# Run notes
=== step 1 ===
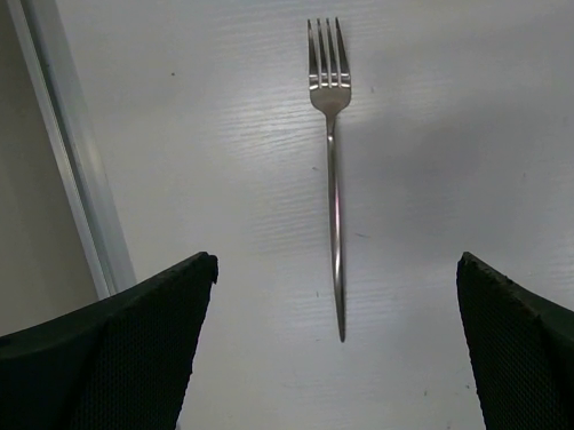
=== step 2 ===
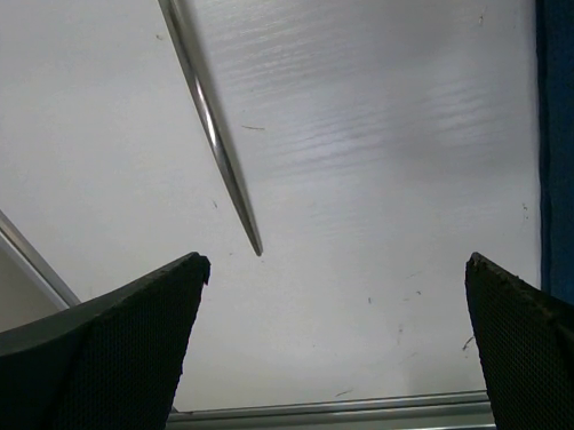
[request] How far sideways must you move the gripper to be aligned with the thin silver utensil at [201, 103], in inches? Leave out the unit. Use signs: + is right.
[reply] -2.6
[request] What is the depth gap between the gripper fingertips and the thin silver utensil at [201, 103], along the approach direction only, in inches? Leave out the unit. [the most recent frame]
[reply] 3.7
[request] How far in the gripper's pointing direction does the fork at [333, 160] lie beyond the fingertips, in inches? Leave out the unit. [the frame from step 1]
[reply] 5.3
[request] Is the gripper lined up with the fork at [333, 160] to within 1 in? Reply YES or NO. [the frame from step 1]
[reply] NO.
